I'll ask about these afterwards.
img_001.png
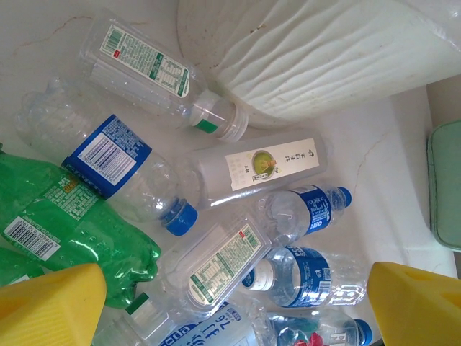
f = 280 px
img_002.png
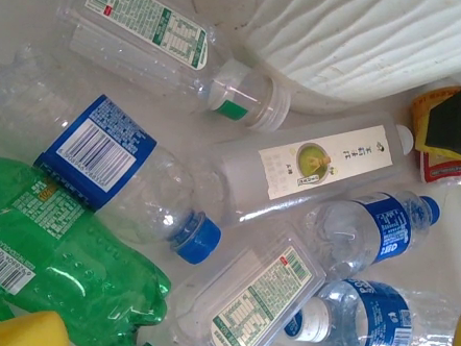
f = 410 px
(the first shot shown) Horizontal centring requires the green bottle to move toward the right.
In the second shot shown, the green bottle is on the left.
